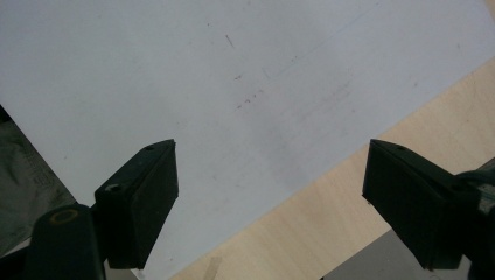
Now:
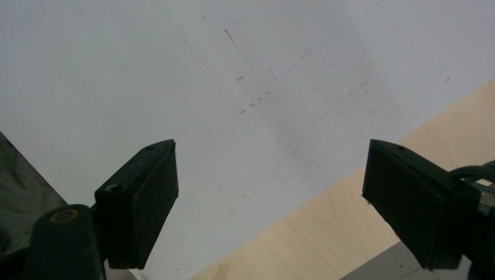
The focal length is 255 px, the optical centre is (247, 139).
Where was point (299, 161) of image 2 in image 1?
[289, 154]
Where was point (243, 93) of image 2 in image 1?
[240, 91]
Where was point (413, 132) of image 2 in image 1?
[390, 132]
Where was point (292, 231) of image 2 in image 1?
[282, 224]
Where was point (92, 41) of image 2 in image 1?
[108, 40]
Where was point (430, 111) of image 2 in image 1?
[402, 112]
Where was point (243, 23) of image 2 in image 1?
[242, 31]
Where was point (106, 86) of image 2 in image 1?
[117, 80]
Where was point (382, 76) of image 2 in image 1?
[360, 80]
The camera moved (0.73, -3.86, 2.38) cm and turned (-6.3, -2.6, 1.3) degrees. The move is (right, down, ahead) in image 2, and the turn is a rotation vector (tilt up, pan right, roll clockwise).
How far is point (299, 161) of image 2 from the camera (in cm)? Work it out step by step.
Same point in image 1: (289, 154)
Lens distortion: small
With the camera's turn undone = (289, 154) rotated by (6.3, 2.6, -1.3) degrees = (301, 125)
Parallax in y = 125 − 161 = -36 px
Pixels from centre = 125 − 139 = -14 px
Depth = (focal length × move down − pixels from centre × move ahead) / parallax = (255 × (-3.86) − (-14) × 2.38) / (-36) = (-984.3 − (-33.32)) / (-36) = -950.98 / (-36) = 26.4 cm
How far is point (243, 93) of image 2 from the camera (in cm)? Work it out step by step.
Same point in image 1: (240, 91)
Lens distortion: small
With the camera's turn undone = (240, 91) rotated by (6.3, 2.6, -1.3) degrees = (250, 61)
Parallax in y = 61 − 93 = -32 px
Pixels from centre = 61 − 139 = -78 px
Depth = (focal length × move down − pixels from centre × move ahead) / parallax = (255 × (-3.86) − (-78) × 2.38) / (-32) = (-984.3 − (-185.64)) / (-32) = -798.66 / (-32) = 25.0 cm
